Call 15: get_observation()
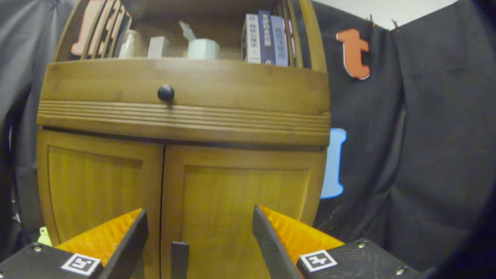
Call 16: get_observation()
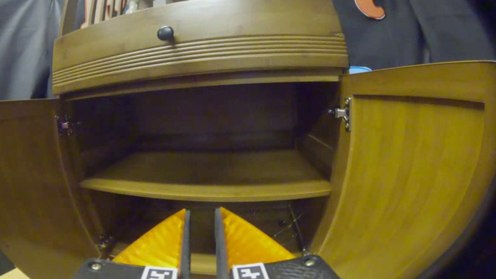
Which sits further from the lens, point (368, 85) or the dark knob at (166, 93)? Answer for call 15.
point (368, 85)

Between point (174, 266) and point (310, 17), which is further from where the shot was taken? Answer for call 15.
point (310, 17)

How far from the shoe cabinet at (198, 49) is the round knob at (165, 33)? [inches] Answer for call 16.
2.1

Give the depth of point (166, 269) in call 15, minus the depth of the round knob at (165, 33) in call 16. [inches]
1.7

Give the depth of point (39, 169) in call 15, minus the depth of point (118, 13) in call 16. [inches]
-11.3

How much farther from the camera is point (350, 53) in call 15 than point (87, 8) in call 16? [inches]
13.7

